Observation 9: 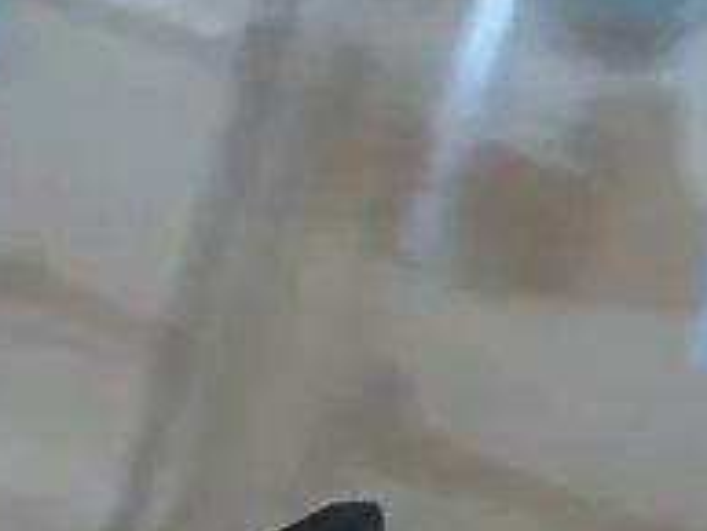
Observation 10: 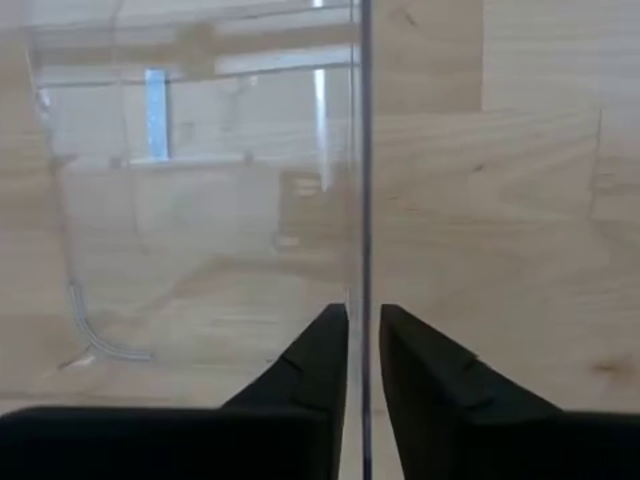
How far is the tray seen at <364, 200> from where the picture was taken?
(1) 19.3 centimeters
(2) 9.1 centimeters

1

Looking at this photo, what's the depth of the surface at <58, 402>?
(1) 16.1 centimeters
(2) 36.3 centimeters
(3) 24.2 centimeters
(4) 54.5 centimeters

3

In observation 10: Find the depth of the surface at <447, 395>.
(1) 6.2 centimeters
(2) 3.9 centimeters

1

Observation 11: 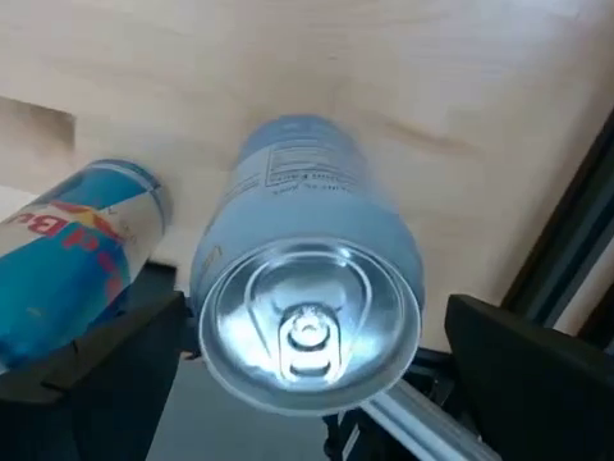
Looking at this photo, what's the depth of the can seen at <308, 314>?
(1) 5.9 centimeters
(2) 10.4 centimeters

2

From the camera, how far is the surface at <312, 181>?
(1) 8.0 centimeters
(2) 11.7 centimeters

2

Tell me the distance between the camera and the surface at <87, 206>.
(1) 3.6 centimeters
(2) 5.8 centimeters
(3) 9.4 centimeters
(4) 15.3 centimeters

4

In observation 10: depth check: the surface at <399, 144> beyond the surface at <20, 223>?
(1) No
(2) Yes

1

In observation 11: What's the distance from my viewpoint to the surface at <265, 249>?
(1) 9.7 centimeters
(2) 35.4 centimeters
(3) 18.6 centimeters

1

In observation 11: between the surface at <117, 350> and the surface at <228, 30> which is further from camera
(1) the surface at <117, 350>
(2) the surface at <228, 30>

2

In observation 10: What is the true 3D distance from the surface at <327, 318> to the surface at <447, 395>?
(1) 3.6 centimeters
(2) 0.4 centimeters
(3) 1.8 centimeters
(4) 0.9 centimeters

1

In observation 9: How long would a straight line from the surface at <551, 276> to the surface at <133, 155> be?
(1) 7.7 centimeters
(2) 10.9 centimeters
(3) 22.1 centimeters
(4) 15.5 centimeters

2

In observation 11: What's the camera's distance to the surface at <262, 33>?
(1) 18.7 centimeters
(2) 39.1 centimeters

1

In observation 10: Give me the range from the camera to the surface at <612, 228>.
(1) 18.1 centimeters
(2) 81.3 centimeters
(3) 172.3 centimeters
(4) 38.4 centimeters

1

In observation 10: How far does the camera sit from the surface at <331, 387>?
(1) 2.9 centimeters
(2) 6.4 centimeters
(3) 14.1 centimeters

2

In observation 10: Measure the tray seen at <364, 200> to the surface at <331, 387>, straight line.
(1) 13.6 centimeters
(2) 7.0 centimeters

1

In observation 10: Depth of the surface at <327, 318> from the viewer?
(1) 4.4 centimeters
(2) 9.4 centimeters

2

